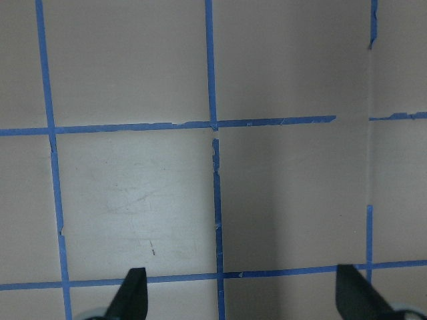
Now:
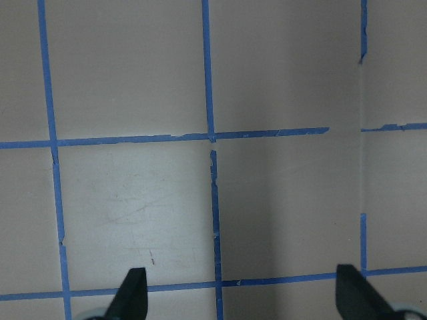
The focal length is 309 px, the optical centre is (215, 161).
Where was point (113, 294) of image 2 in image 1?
[112, 286]
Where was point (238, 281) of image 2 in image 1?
[240, 273]
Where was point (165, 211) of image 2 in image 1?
[165, 200]
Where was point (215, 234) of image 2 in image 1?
[217, 224]
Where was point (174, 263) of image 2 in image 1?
[175, 253]
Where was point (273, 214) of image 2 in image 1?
[276, 205]
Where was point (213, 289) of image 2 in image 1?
[215, 280]
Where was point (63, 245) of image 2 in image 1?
[61, 234]
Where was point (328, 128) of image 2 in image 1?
[335, 116]
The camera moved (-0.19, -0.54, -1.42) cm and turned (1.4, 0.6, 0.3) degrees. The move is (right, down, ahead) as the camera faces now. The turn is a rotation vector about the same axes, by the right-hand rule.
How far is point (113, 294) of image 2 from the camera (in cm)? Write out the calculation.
In image 1: (112, 286)
Lens distortion: small
With the camera's turn undone = (112, 286) rotated by (-1.4, -0.6, -0.3) degrees = (108, 296)
Disparity in x = 108 - 113 = -5 px, too small to triangulate
Estimated depth ~ 49.7 cm
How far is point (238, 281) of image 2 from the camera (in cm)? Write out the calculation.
In image 1: (240, 273)
Lens distortion: small
With the camera's turn undone = (240, 273) rotated by (-1.4, -0.6, -0.3) degrees = (238, 281)
Disparity in x = 238 - 238 = 0 px, too small to triangulate
Estimated depth ~ 50.4 cm
